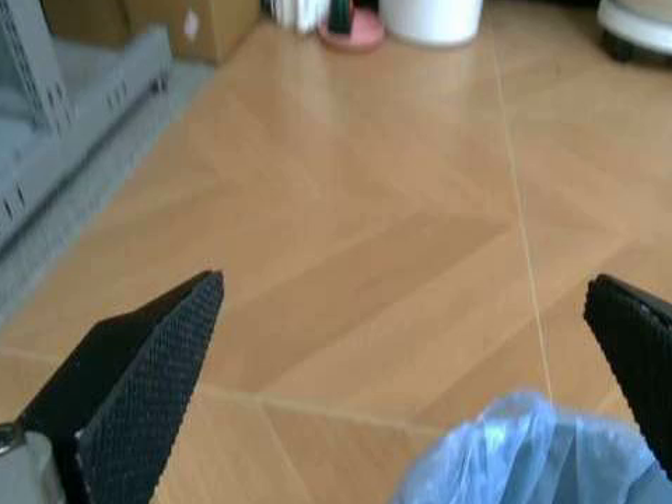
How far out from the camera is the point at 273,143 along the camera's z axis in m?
1.035

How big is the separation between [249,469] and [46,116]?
613 millimetres

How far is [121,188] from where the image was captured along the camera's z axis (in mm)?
921

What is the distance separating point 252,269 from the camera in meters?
0.771

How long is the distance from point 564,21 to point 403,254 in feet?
4.157

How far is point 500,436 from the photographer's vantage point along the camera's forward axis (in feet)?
0.946

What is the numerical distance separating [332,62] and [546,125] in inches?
23.94

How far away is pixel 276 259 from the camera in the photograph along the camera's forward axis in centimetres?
78.8

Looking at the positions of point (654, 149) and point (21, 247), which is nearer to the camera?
point (21, 247)

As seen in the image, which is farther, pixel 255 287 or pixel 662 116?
pixel 662 116

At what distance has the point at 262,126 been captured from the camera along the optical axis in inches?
42.70

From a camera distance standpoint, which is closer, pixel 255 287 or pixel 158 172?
pixel 255 287

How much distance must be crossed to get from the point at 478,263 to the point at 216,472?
49.5 cm

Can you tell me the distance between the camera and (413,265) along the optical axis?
0.777m

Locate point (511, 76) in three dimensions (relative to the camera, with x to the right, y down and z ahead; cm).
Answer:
(51.6, -38.6, 130.9)

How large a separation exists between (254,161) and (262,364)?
439mm

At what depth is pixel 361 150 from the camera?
1022mm

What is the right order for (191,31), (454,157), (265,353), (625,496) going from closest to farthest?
(625,496)
(265,353)
(454,157)
(191,31)

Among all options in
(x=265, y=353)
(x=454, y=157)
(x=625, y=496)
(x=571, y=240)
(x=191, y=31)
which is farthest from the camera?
(x=191, y=31)

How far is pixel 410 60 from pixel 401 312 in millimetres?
837

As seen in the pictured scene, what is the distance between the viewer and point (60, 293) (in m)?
0.734

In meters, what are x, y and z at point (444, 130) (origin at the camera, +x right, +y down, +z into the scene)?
(0.263, -0.218, 1.087)

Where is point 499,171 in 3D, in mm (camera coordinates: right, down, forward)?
(357, -132, 972)
